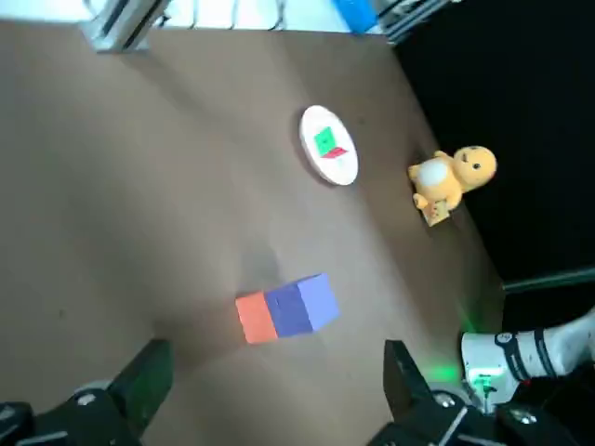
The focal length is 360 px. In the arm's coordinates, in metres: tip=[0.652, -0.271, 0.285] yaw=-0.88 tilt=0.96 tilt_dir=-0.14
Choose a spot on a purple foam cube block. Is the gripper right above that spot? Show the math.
Purple foam cube block: at (317, 295)
Going straight down, the gripper lands at: (72, 375)
Offset right in the image: about 0.213 m
Offset up in the image: about 0.099 m
Image right, in the arm's axes = (cos(yaw), sin(yaw)) = (cos(-0.88), sin(-0.88)) = (0.637, -0.771)
Image up, in the arm's axes = (-sin(yaw), cos(yaw)) = (0.771, 0.637)
Move = offset right * image right + offset up * image up = 0.213 * (0.637, -0.771) + 0.099 * (0.771, 0.637) = (0.212, -0.101) m
Goal = tip + move = (0.652, -0.271) + (0.212, -0.101) = (0.864, -0.372) m
Length of the move = sqrt(0.212^2 + (-0.101)^2) = 0.235 m
Lined up (within 0.02 m)? 0.235 >= 0.02, so no
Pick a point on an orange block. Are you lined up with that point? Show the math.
Orange block: at (253, 308)
Going straight down, the gripper lands at: (72, 375)
Offset right in the image: about 0.187 m
Offset up in the image: about 0.092 m
Image right, in the arm's axes = (cos(yaw), sin(yaw)) = (cos(-0.88), sin(-0.88)) = (0.637, -0.771)
Image up, in the arm's axes = (-sin(yaw), cos(yaw)) = (0.771, 0.637)
Move = offset right * image right + offset up * image up = 0.187 * (0.637, -0.771) + 0.092 * (0.771, 0.637) = (0.190, -0.086) m
Goal = tip + move = (0.652, -0.271) + (0.190, -0.086) = (0.842, -0.357) m
Length of the move = sqrt(0.190^2 + (-0.086)^2) = 0.209 m
Lined up (within 0.02 m)? 0.209 >= 0.02, so no
